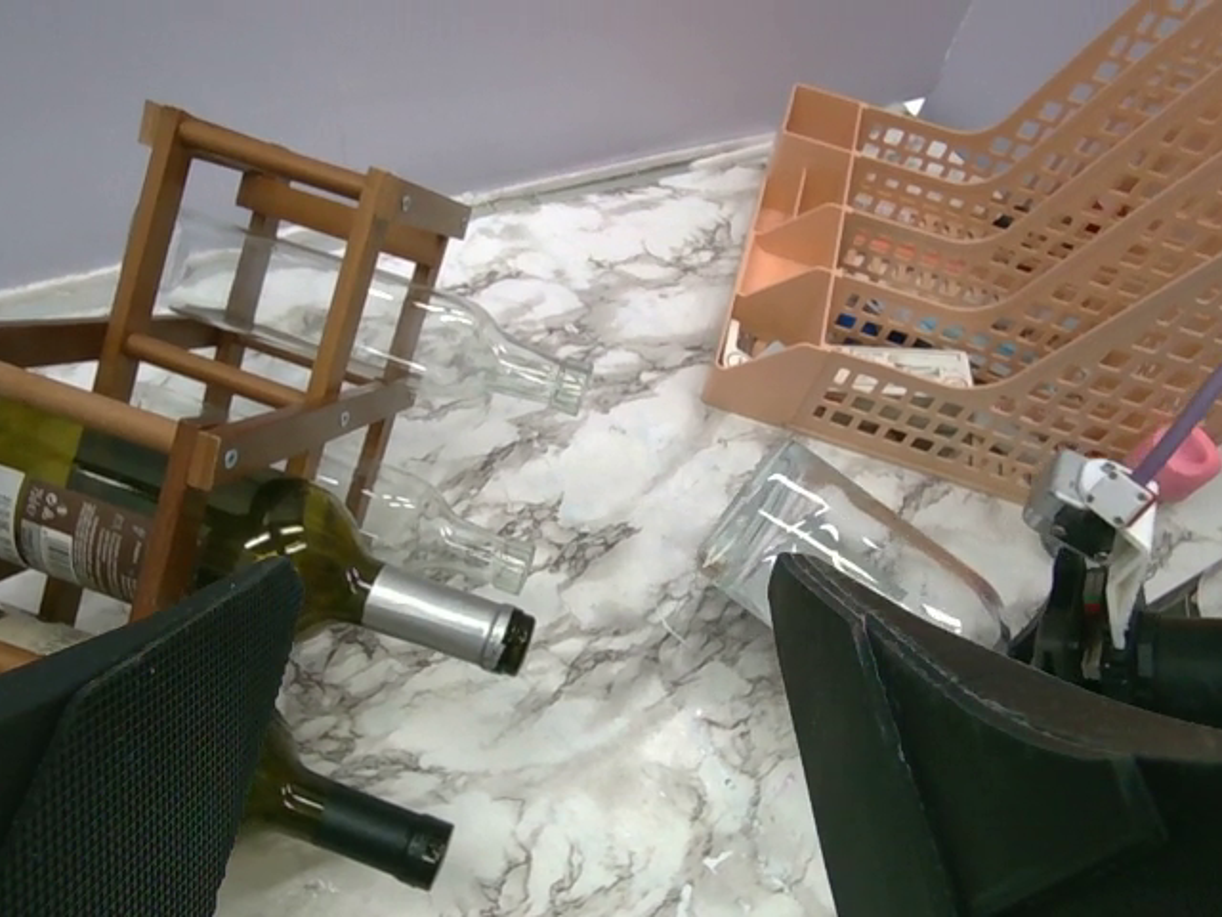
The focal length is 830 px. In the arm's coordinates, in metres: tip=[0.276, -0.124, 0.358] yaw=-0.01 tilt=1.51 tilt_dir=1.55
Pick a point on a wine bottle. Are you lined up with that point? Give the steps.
Wine bottle: at (304, 803)
Going straight down, the gripper lands at: (465, 901)
Gap right in the picture ≈ -0.074 m
Gap up in the picture ≈ 0.022 m
Picture right, in the arm's axes = (cos(yaw), sin(yaw)) = (cos(-0.01), sin(-0.01)) = (1.000, -0.010)
Picture up, in the arm's axes = (-sin(yaw), cos(yaw)) = (0.010, 1.000)
Move = gap right · picture right + gap up · picture up = -0.074 · (1.000, -0.010) + 0.022 · (0.010, 1.000) = (-0.074, 0.023) m
Goal = tip + move = (0.276, -0.124) + (-0.074, 0.023) = (0.202, -0.101) m
Length of the move = √((-0.074)² + 0.023²) = 0.077 m
Lined up (within 0.02 m)? 0.077 ≥ 0.02, so no
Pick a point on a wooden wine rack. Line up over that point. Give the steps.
Wooden wine rack: at (365, 209)
Going straight down, the gripper lands at: (465, 901)
Gap right in the picture ≈ -0.069 m
Gap up in the picture ≈ 0.245 m
Picture right, in the arm's axes = (cos(yaw), sin(yaw)) = (cos(-0.01), sin(-0.01)) = (1.000, -0.010)
Picture up, in the arm's axes = (-sin(yaw), cos(yaw)) = (0.010, 1.000)
Move = gap right · picture right + gap up · picture up = -0.069 · (1.000, -0.010) + 0.245 · (0.010, 1.000) = (-0.067, 0.246) m
Goal = tip + move = (0.276, -0.124) + (-0.067, 0.246) = (0.209, 0.122) m
Length of the move = √((-0.067)² + 0.246²) = 0.255 m
Lined up already (within 0.02 m)? 0.255 ≥ 0.02, so no
